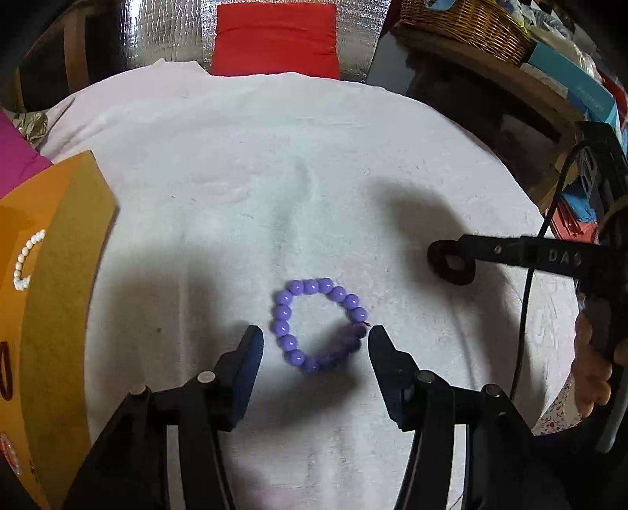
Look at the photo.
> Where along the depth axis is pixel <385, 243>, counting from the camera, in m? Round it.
Along the camera's viewing axis, pixel <385, 243> is 0.18 m out.
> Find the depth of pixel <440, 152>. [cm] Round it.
The estimated depth of pixel <440, 152> from the camera is 31 cm.
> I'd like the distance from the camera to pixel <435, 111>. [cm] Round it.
Looking through the camera, pixel <435, 111> is about 49 cm away.
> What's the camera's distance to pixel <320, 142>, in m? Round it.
In this image, the depth of pixel <320, 142> is roughly 0.25 m.
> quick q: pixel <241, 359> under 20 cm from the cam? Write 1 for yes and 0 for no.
1
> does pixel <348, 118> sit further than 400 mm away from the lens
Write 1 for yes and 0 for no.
0
